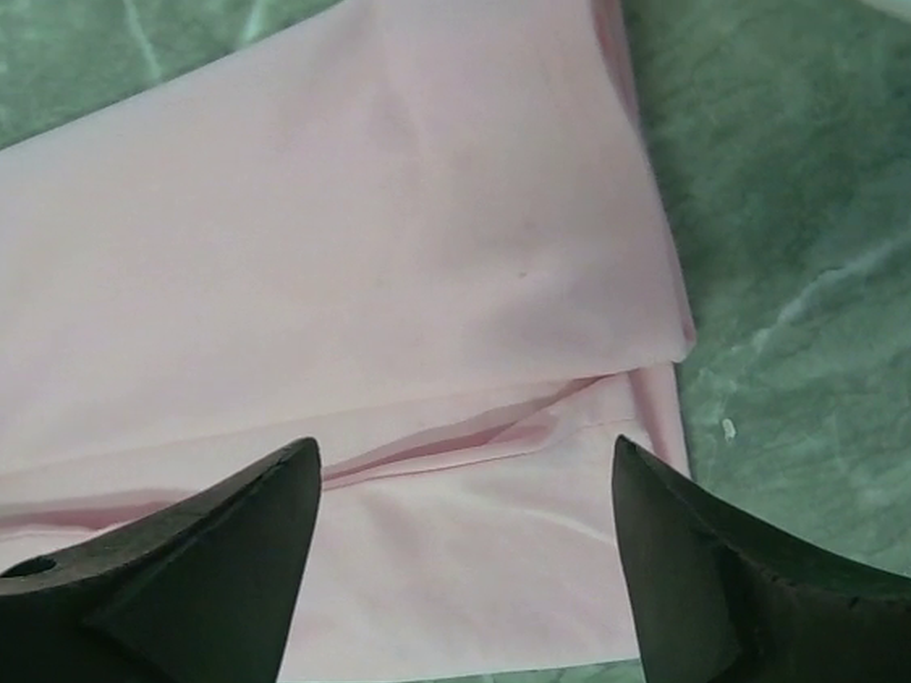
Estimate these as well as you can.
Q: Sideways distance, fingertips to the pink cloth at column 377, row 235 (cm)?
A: Approximately 3.0 cm left.
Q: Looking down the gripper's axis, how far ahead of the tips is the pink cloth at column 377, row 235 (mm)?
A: The pink cloth at column 377, row 235 is 84 mm ahead.
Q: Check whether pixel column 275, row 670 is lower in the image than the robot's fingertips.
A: Yes.
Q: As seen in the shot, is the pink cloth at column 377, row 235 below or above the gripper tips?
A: In the shot, the pink cloth at column 377, row 235 is above the gripper tips.
